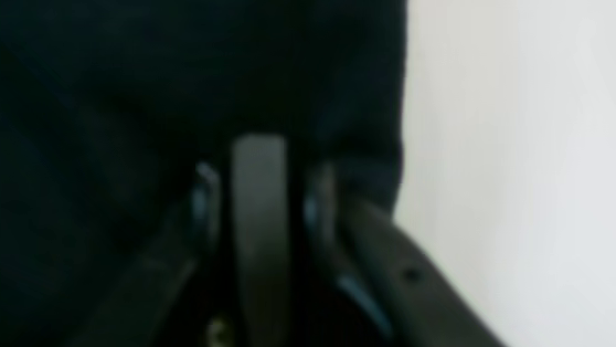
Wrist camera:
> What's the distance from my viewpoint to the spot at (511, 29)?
Approx. 6.5 inches
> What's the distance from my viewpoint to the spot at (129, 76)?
Approx. 5.8 inches
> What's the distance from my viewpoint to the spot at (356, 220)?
Approx. 3.8 inches
